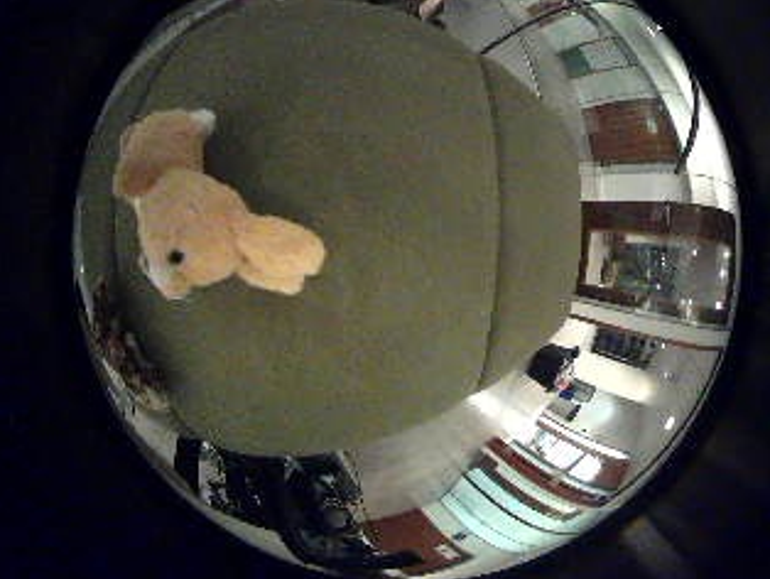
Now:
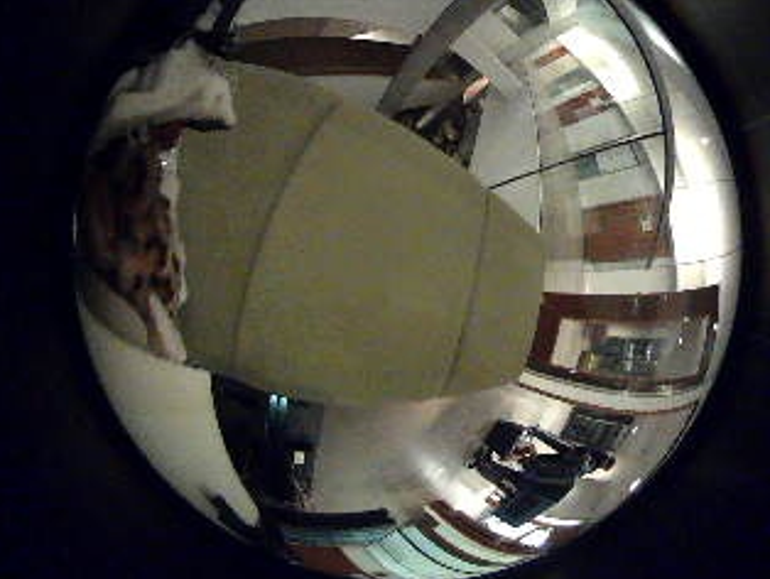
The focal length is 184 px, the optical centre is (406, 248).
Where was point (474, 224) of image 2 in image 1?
[472, 98]
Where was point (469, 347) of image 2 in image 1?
[508, 320]
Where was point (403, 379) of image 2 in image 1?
[408, 409]
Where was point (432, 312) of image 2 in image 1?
[431, 298]
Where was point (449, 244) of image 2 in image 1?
[431, 138]
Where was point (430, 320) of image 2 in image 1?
[429, 313]
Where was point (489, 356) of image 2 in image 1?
[535, 318]
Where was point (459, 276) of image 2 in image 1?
[471, 203]
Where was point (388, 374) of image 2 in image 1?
[379, 414]
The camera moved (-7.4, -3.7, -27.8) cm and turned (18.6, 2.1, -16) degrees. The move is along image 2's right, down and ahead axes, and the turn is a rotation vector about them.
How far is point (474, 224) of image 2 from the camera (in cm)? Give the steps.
Match in image 1: (472, 98)
Lens distortion: too large to triangulate
Depth by eye ~ 56.8 cm
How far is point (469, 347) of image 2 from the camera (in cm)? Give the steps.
Match in image 1: (508, 320)
Lens distortion: too large to triangulate
Depth by eye ~ 52.9 cm
